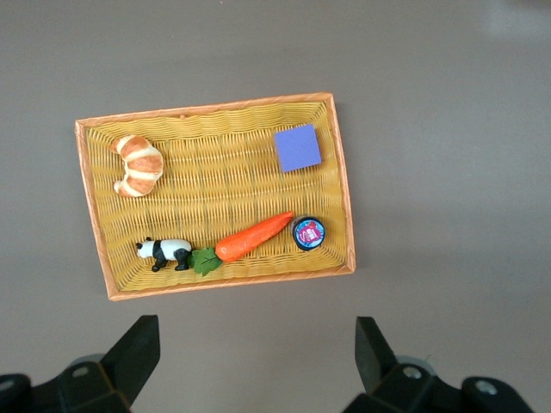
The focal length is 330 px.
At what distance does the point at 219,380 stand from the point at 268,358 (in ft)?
0.318

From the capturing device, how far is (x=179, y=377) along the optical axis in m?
0.600

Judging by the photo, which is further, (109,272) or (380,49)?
(380,49)

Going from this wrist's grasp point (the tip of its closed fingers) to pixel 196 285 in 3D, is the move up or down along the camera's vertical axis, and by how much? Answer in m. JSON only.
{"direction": "down", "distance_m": 0.055}

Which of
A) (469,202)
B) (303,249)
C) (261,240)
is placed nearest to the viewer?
(303,249)

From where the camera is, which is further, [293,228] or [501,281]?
[501,281]

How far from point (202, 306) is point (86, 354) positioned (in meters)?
0.226

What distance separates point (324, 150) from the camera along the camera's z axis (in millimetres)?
535

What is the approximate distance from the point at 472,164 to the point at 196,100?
0.490 m

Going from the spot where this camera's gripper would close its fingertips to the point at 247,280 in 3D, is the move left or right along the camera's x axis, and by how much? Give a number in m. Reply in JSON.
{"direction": "left", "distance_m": 0.038}

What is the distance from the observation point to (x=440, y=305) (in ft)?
1.974

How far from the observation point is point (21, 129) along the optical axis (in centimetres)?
55.7

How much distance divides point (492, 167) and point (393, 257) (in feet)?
0.773

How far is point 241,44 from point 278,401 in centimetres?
63.4

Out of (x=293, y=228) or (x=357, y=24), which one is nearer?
(x=293, y=228)

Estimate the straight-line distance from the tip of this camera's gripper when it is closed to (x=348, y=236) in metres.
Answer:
0.373

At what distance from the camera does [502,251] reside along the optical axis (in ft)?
1.956

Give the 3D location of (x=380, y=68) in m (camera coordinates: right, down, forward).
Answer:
(0.175, -0.241, 0.564)

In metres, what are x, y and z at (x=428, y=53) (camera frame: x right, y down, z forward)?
(0.256, -0.267, 0.564)

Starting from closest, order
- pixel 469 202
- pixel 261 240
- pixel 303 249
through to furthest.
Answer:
1. pixel 303 249
2. pixel 261 240
3. pixel 469 202

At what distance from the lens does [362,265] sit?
1.942 ft

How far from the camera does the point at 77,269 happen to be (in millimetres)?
579

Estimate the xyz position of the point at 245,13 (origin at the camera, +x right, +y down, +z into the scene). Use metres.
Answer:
(-0.054, -0.328, 0.551)

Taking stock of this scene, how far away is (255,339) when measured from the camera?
59.8cm

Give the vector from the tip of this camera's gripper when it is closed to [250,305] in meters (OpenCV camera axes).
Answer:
(-0.038, 0.108, 0.428)

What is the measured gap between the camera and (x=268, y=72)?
0.560 metres

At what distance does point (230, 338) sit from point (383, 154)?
423 millimetres
